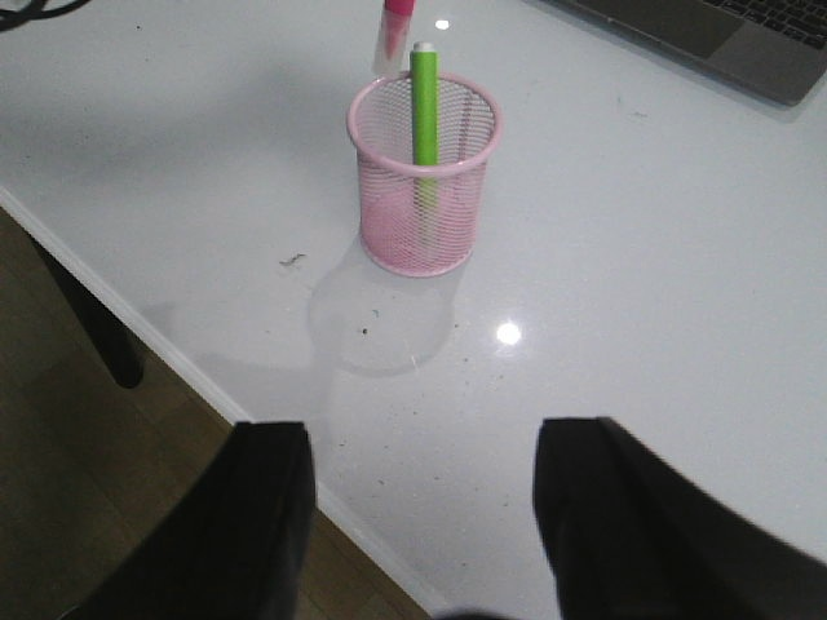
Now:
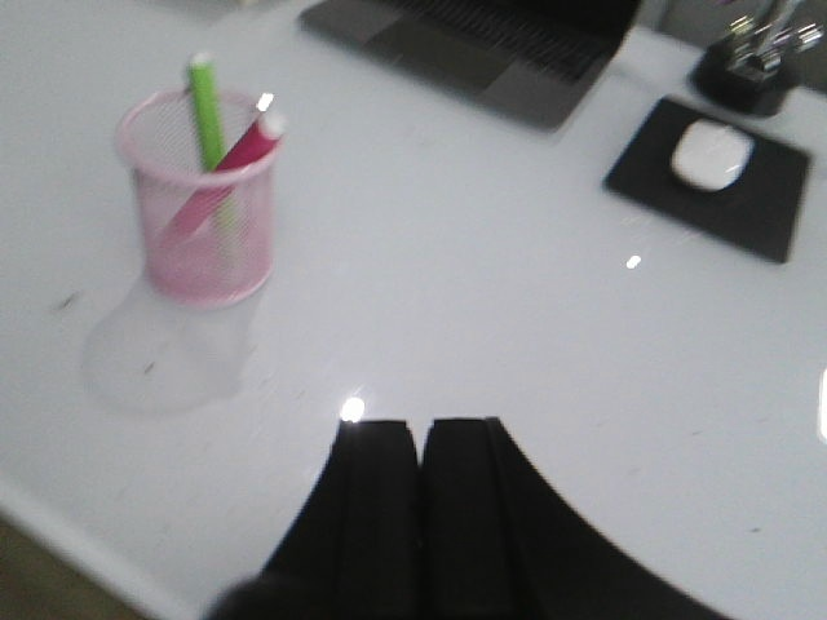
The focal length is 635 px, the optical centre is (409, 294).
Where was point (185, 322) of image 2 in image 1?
[394, 290]
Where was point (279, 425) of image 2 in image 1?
[477, 404]
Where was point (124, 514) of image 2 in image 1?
[341, 465]
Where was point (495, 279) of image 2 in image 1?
[704, 278]
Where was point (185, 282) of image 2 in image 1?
[398, 252]
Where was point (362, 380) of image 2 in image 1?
[557, 370]
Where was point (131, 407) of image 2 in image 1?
[347, 366]
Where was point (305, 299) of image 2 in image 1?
[505, 279]
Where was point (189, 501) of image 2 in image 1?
[395, 464]
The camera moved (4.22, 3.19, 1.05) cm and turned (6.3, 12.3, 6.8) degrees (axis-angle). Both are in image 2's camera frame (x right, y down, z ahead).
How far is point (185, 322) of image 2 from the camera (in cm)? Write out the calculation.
Match in image 1: (394, 290)
Lens distortion: small
Corrected for the turn = (394, 290) rotated by (-6.3, -12.3, -6.8) degrees = (258, 371)
Shift in x = 258 − 185 = 73 px
Pixels from centre = 258 − 409 = -151 px
Depth = (focal length × move right − pixels from centre × move ahead) ÷ shift = (635 × 4.22 − (-151) × 1.05) ÷ 73 = (2679.7 − (-158.55)) ÷ 73 = 2838.25 ÷ 73 = 38.9 cm
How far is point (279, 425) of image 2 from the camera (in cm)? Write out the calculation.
Match in image 1: (477, 404)
Lens distortion: small
Corrected for the turn = (477, 404) rotated by (-6.3, -12.3, -6.8) degrees = (357, 476)
Shift in x = 357 − 279 = 78 px
Pixels from centre = 357 − 409 = -52 px
Depth = (focal length × move right − pixels from centre × move ahead) ÷ shift = (635 × 4.22 − (-52) × 1.05) ÷ 78 = (2679.7 − (-54.6)) ÷ 78 = 2734.3 ÷ 78 = 35.1 cm
